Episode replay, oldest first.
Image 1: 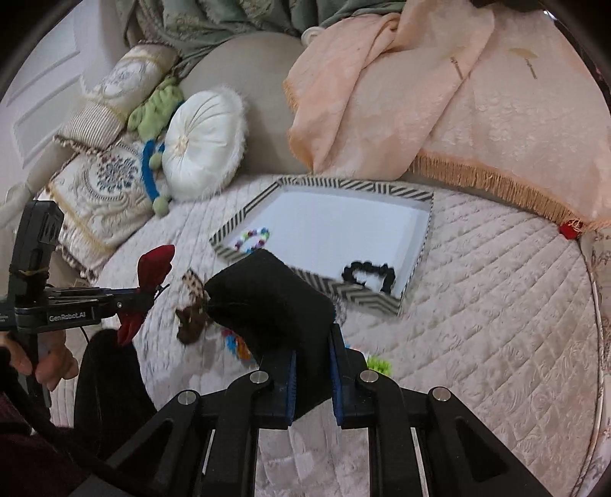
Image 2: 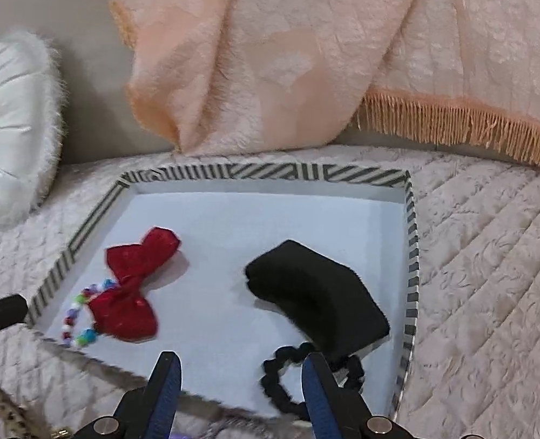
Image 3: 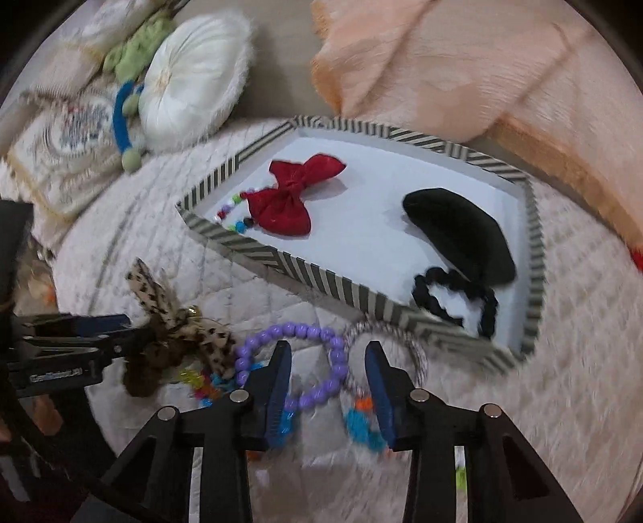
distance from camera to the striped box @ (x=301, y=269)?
It's roughly 16.5 cm from the lens.

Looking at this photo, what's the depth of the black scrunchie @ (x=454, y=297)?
Around 16.5 cm.

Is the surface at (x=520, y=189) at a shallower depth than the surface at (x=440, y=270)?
no

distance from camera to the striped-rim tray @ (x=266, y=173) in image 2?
Depth: 34.0 cm.

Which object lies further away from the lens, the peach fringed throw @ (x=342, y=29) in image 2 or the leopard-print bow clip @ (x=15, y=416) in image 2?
The peach fringed throw is more distant.

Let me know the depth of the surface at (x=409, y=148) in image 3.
Around 26.4 cm.

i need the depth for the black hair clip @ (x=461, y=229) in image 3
16.3 cm.

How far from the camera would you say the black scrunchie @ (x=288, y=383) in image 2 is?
Approximately 20.1 cm.

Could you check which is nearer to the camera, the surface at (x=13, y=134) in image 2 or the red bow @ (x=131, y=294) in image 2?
That would be the red bow @ (x=131, y=294) in image 2.

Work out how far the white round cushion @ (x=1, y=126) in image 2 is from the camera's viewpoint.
Roughly 39.7 cm from the viewpoint.

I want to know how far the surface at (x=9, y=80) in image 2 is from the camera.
Roughly 38.8 cm from the viewpoint.

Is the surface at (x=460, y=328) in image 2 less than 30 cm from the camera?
yes

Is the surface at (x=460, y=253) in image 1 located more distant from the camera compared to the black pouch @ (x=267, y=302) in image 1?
yes

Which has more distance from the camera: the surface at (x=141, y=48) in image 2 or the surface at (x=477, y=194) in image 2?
The surface at (x=141, y=48) in image 2 is farther.

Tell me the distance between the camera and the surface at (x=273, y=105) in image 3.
45.5 cm.

